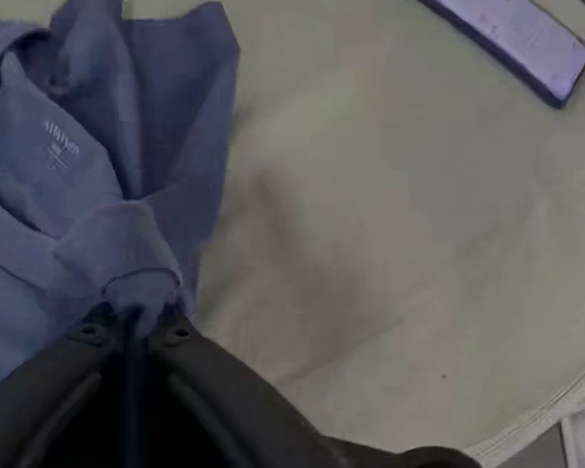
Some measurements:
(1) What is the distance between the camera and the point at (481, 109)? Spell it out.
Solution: two hundred thirty-seven millimetres
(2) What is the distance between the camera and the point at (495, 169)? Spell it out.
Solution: two hundred twenty-two millimetres
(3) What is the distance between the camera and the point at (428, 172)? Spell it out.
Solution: two hundred sixteen millimetres
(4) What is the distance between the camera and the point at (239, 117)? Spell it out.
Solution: two hundred fourteen millimetres
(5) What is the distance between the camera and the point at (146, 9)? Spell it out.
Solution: two hundred thirty-five millimetres
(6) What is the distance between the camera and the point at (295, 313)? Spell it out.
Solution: one hundred eighty-two millimetres
